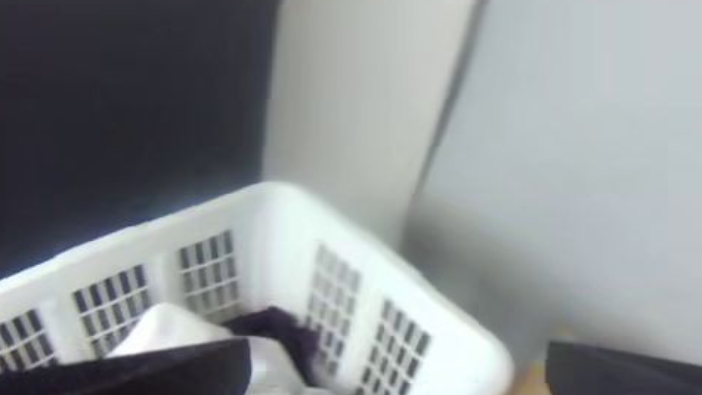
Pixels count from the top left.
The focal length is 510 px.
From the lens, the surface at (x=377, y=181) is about one hundred nine centimetres away.
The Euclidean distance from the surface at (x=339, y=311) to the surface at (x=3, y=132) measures eighty-two centimetres.
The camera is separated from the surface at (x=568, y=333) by seventy-eight centimetres.
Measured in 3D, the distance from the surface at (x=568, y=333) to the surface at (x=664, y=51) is forty-nine centimetres.
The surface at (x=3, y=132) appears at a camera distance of ninety centimetres.
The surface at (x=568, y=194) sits seventy-three centimetres from the camera.
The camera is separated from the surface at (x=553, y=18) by sixty-eight centimetres.
